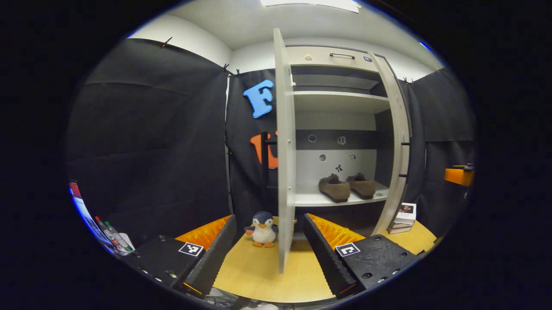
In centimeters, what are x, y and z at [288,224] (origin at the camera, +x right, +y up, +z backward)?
(3.2, -18.3, -29.5)

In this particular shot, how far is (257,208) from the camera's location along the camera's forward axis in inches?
48.07

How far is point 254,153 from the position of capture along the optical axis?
45.24 inches

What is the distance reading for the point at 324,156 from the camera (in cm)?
74.8

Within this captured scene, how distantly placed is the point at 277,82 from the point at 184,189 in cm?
87.0

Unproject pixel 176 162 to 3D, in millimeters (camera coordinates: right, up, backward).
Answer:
(-597, -37, -677)

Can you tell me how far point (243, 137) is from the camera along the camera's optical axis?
3.673ft

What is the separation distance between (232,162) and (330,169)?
0.818 m

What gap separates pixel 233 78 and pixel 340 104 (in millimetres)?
1008

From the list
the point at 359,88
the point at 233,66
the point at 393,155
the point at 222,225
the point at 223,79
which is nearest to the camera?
the point at 222,225

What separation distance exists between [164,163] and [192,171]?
22.2 centimetres

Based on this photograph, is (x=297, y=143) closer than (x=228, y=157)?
Yes

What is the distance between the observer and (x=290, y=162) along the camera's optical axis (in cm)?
26.7

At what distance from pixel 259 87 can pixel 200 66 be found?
1.787 ft

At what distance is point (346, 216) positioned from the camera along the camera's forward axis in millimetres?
614

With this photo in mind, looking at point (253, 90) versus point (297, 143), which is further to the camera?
point (253, 90)

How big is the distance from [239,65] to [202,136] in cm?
94.2

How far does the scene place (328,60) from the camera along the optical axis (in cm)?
41.3

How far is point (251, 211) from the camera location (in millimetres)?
1230

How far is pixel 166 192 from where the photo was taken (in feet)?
1.960

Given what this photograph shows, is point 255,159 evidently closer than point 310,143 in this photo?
No

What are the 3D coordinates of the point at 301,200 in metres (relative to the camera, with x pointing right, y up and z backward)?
(0.103, -0.198, -0.523)

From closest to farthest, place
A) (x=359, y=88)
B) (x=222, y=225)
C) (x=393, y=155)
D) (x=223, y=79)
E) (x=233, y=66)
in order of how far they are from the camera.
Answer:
(x=222, y=225), (x=393, y=155), (x=359, y=88), (x=223, y=79), (x=233, y=66)
